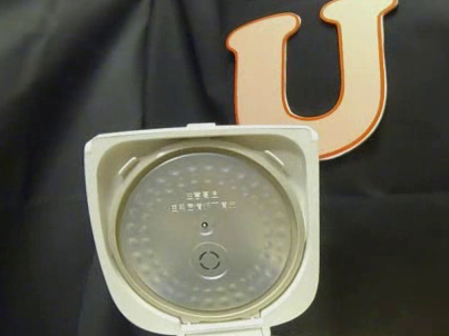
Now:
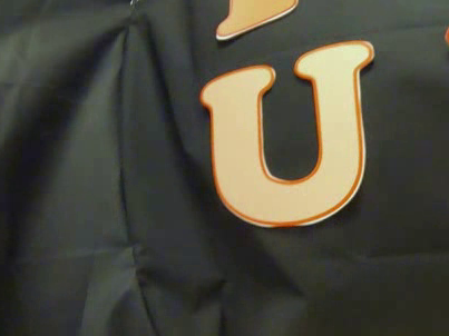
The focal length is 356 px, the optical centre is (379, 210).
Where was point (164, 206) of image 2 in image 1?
hidden
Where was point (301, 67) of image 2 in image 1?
[326, 13]
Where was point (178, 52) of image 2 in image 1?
[205, 6]
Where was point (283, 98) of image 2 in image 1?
[307, 41]
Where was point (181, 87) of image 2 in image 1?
[206, 36]
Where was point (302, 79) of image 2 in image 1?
[327, 24]
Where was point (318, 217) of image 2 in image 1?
[337, 151]
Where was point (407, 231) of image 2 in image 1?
[425, 171]
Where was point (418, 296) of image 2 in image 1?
[433, 239]
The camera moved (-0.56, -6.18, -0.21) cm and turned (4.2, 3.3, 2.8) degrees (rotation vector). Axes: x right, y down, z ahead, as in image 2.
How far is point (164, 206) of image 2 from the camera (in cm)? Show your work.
Match in image 1: hidden, so can't triangulate
Estimated depth: about 62.6 cm
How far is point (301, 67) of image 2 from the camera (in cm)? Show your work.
Match in image 1: (326, 13)
Lens distortion: too large to triangulate
Estimated depth: about 49.9 cm
